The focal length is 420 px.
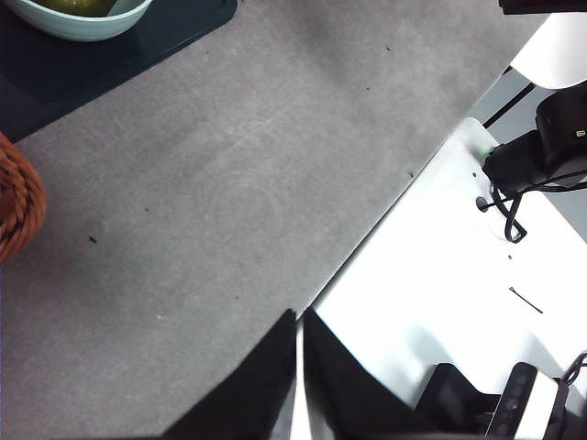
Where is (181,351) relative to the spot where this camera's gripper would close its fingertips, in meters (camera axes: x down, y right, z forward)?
(0.065, -0.087, 0.178)

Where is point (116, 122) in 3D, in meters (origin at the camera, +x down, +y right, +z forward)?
(-0.077, -0.144, 0.327)

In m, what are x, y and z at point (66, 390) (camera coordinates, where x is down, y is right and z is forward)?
(0.108, -0.148, 0.264)

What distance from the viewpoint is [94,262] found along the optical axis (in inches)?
11.49

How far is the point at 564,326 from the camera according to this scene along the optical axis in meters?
0.499

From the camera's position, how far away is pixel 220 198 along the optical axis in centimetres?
34.8

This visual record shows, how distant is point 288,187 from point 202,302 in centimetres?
13.0

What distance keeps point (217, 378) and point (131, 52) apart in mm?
271

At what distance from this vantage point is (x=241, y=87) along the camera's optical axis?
0.390m

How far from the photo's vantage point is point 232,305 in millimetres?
328

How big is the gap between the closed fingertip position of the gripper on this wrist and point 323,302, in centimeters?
24.7

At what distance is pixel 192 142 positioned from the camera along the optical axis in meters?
0.351

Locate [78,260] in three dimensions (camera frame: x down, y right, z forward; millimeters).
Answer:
(28, -153, 288)

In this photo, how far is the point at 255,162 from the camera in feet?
1.224

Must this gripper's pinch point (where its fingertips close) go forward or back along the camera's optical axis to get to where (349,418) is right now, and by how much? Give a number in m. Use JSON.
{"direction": "back", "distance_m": 0.053}

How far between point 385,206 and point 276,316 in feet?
0.545

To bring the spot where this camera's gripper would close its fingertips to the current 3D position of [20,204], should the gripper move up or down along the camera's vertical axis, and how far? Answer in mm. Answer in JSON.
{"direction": "up", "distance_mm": 38}

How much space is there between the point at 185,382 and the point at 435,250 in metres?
0.279

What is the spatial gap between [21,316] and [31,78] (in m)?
0.172

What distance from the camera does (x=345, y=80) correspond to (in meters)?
0.454

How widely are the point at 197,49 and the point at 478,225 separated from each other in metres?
0.354

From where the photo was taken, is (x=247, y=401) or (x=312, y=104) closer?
(x=247, y=401)

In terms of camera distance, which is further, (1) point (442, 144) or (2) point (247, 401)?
(1) point (442, 144)

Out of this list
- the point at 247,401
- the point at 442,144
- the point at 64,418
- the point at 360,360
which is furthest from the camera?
the point at 442,144

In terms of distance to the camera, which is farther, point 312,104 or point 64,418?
point 312,104

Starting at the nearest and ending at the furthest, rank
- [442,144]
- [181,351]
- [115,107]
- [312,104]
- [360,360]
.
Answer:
1. [181,351]
2. [115,107]
3. [360,360]
4. [312,104]
5. [442,144]

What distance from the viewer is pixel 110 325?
28.6 centimetres
